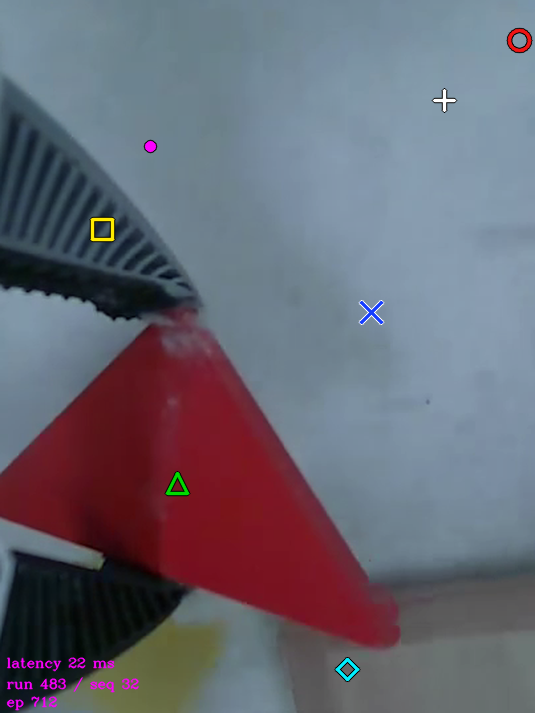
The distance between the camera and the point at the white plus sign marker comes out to 155 mm.
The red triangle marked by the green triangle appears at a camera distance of 113 mm.
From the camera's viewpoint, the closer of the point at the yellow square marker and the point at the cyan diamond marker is the point at the yellow square marker.
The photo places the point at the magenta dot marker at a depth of 171 mm.
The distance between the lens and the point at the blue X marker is 156 mm.
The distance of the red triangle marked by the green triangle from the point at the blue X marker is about 71 mm.
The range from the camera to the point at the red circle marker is 152 mm.
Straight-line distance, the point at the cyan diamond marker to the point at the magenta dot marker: 150 mm.
